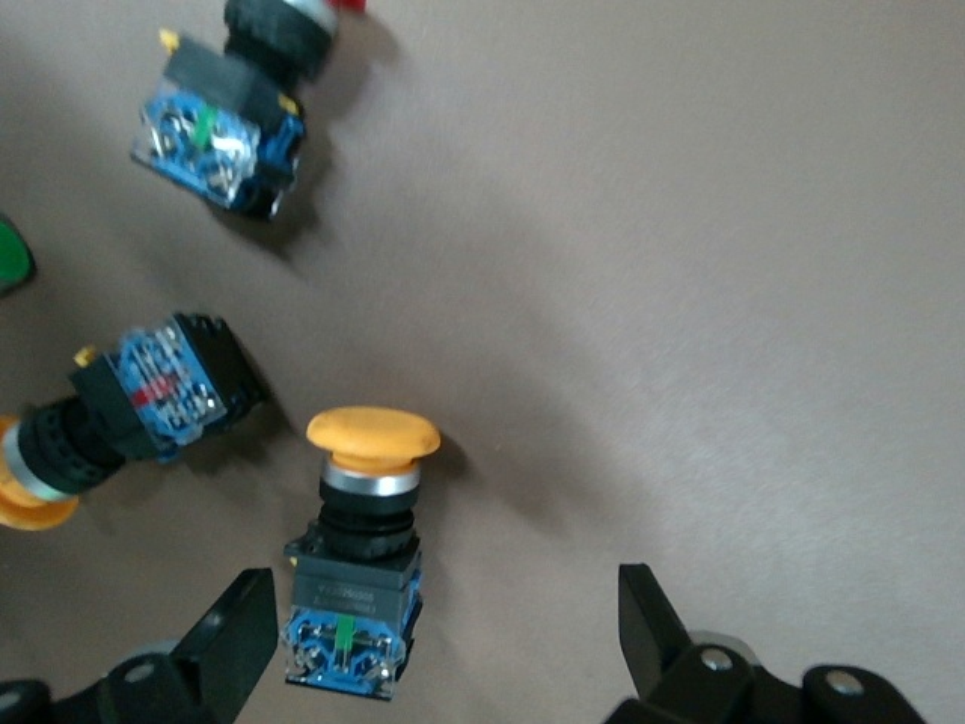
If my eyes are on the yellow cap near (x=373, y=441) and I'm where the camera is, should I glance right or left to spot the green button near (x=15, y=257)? left
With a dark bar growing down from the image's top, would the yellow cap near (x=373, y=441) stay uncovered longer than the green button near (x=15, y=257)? yes
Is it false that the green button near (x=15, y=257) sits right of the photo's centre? yes
